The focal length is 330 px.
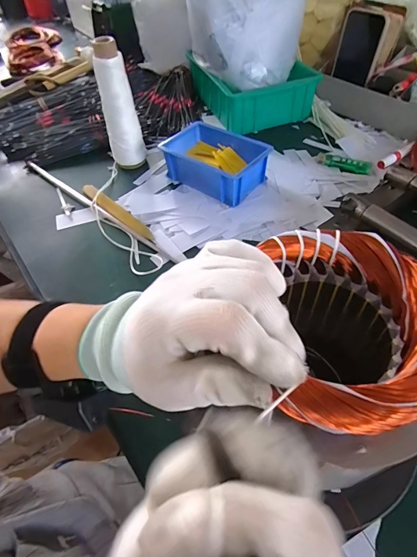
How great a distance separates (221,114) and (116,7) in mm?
413

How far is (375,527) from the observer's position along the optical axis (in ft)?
0.79

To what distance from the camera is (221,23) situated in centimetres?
51.7

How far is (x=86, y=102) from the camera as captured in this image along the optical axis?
0.64 metres

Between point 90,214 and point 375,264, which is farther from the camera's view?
point 90,214

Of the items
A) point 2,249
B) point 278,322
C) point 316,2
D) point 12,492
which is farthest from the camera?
point 2,249

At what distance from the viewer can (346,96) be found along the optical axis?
0.60m

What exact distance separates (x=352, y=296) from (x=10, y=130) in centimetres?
65.9

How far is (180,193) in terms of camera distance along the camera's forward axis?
51.4 cm

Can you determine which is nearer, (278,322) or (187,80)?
(278,322)

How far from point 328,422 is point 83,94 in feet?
2.43

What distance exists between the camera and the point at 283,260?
0.733ft

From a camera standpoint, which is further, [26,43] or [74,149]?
[26,43]

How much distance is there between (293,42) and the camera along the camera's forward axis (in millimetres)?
596

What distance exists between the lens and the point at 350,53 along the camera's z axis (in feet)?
2.18

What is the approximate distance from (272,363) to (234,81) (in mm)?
561

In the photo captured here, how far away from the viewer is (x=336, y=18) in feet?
2.11

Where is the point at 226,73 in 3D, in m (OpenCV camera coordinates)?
(0.031, -0.344, 0.556)

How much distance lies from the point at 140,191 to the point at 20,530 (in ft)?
1.46

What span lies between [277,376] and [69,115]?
666 mm

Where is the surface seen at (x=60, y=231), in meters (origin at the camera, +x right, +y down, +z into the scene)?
(-0.214, -0.067, 0.476)

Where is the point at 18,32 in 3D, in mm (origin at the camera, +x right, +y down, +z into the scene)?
(-591, -764, 1024)

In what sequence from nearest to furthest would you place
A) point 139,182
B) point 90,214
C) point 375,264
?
point 375,264 < point 90,214 < point 139,182
